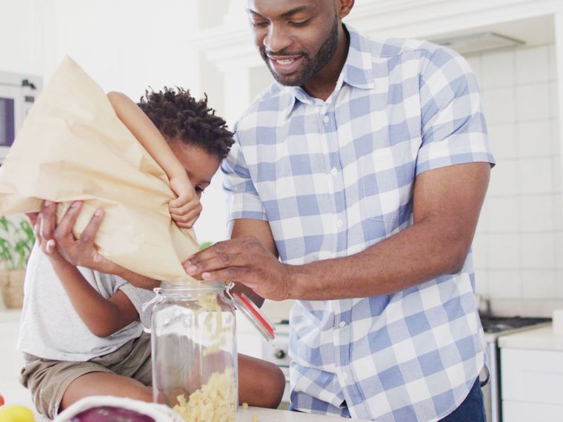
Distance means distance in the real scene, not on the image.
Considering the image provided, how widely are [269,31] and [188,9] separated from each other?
209cm

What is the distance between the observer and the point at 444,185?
128 cm

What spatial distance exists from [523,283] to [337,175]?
164 cm

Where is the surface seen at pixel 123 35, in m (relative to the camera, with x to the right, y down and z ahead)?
(-0.72, -0.80, 3.60)

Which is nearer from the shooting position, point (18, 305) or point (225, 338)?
point (225, 338)

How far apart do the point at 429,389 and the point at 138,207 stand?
2.05ft

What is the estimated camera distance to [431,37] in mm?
2647

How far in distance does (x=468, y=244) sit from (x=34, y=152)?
70 centimetres

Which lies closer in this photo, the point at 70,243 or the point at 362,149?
the point at 70,243

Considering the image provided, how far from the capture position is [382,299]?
1.40m

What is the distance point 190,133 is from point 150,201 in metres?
0.35

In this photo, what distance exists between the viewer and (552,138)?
2.78 metres

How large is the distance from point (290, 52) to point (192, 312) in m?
0.50

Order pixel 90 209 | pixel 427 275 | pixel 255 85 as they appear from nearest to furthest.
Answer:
pixel 90 209 < pixel 427 275 < pixel 255 85

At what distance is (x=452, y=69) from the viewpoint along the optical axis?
53.2 inches

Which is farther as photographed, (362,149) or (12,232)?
(12,232)

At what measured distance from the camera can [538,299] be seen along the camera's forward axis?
2.80 m

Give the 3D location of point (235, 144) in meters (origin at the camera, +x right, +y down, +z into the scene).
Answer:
(-0.09, -0.13, 1.54)

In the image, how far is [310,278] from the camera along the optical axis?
3.89 feet

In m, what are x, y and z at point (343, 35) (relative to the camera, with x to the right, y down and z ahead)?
(0.11, -0.33, 1.49)

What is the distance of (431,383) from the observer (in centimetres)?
135

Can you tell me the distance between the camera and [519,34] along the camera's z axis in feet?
8.69

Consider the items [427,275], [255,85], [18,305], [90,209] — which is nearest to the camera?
[90,209]
